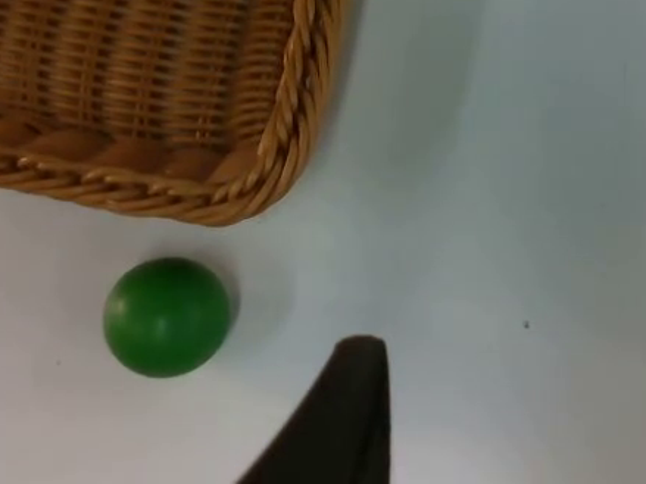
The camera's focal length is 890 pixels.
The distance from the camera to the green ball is 12.6 in.
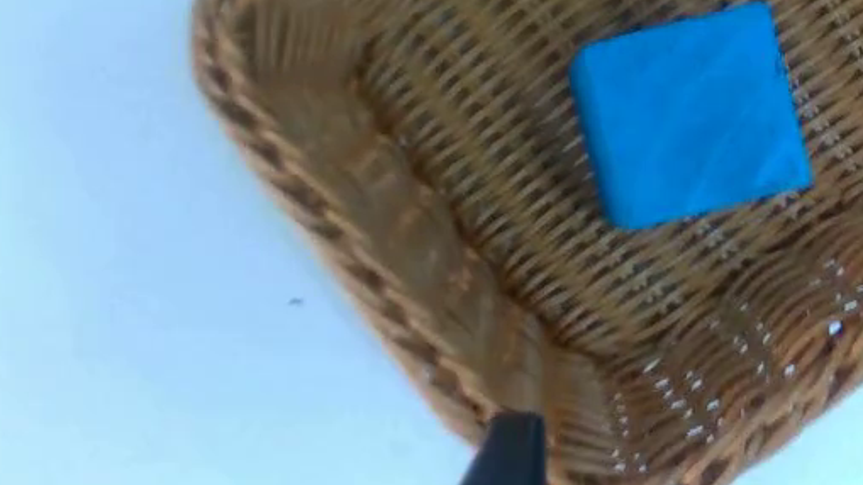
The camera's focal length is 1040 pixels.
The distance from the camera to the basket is 11.4 in.
